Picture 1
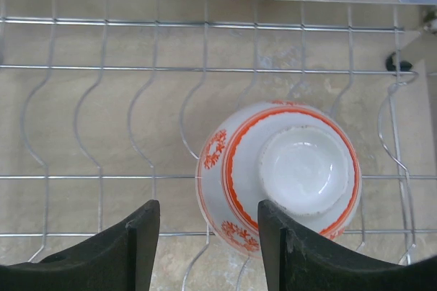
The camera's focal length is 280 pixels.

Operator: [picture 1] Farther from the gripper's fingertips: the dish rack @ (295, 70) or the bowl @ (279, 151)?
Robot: dish rack
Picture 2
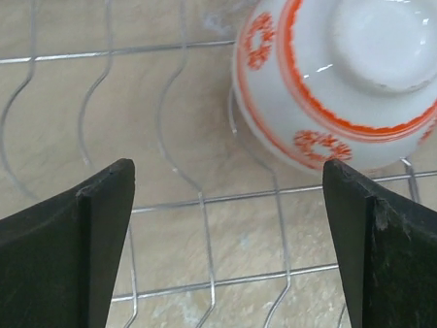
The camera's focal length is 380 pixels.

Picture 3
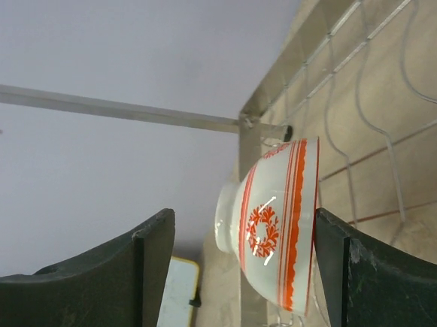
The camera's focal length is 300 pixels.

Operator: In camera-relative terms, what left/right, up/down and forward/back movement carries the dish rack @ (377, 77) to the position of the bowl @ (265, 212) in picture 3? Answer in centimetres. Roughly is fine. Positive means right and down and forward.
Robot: (-11, 11, -12)
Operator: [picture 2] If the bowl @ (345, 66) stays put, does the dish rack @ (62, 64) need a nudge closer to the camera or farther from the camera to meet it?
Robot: closer
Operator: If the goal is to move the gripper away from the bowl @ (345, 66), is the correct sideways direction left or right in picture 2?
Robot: left
